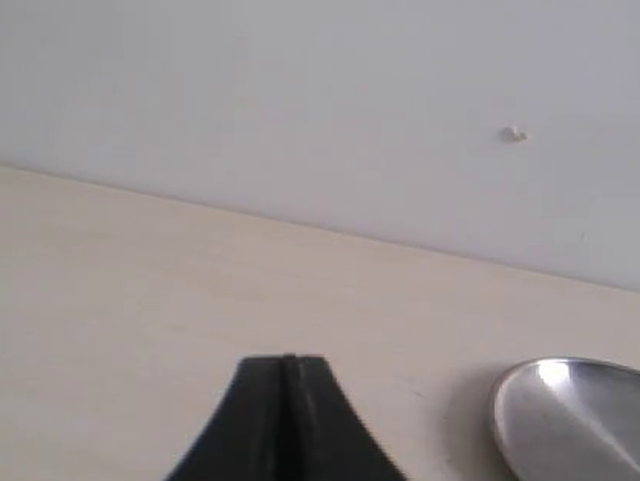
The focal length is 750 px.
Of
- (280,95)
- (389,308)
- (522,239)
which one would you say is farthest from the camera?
(522,239)

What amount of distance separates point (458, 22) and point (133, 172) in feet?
1.058

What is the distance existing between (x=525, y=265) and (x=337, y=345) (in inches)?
10.23

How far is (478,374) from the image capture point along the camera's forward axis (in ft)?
1.796

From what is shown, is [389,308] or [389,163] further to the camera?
[389,163]

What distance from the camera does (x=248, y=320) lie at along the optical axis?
1.801 feet

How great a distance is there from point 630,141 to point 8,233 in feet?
1.718

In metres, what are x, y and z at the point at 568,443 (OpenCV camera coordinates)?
(0.155, 0.126, 0.490)

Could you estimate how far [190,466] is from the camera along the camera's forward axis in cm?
8.3

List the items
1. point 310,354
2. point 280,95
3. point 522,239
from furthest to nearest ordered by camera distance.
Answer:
point 522,239 > point 280,95 > point 310,354

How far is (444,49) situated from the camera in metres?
0.630

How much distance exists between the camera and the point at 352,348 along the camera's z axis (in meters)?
0.545

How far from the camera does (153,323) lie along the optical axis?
0.523m

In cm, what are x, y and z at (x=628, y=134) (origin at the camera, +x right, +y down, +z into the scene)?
(26.1, -9.1, 65.5)

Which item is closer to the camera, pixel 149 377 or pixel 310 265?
pixel 149 377

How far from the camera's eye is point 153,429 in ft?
1.408

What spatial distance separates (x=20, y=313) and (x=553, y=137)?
0.454 metres

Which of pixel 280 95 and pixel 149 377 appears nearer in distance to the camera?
pixel 149 377

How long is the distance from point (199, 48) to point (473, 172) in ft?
0.873

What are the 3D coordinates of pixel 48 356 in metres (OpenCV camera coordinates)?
(-0.170, 0.072, 0.468)

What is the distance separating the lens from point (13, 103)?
2.227ft

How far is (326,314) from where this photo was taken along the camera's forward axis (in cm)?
57.9

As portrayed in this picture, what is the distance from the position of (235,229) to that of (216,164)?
0.211 feet
